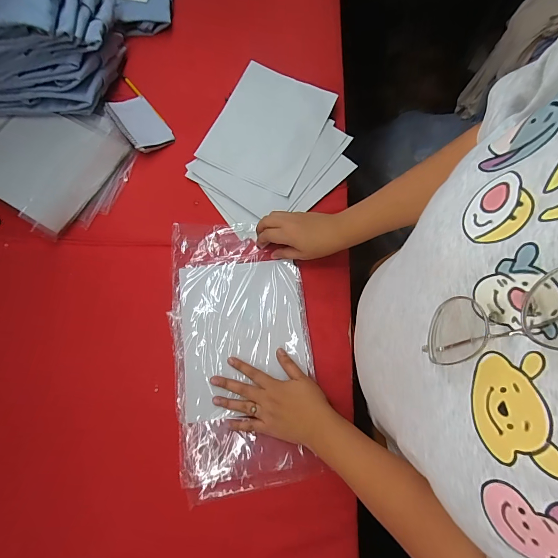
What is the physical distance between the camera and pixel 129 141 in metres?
0.63

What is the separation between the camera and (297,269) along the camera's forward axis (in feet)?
1.88

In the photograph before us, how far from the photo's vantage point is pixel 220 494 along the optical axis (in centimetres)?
47.8

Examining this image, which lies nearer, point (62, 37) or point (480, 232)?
point (480, 232)

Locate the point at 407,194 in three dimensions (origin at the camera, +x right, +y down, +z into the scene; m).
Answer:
(0.173, -0.114, 0.428)

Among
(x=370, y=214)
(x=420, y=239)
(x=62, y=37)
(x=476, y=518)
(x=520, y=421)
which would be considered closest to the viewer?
(x=520, y=421)

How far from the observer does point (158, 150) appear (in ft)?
2.10

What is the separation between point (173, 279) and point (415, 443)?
0.45 metres

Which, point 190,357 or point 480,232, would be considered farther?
point 190,357

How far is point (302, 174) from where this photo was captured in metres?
0.63

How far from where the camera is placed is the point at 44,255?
23.14 inches

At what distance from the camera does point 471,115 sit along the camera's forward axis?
1.35m

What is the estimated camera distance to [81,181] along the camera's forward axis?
0.62 metres

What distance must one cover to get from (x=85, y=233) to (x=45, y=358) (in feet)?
0.78

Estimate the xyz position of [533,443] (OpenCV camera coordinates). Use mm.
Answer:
(128, 83, 160)

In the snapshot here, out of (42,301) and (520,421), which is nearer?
(520,421)

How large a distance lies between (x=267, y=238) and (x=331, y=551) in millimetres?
485

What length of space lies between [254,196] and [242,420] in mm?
401

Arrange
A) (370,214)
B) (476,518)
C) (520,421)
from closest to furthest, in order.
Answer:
(520,421), (476,518), (370,214)

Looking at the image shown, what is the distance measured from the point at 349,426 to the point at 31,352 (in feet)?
1.85

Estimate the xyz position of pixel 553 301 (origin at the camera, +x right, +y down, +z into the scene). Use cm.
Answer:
(14.6, 1.2, 16.9)

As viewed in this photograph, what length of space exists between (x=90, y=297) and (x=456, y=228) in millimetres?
619

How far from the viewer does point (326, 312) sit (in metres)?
0.56
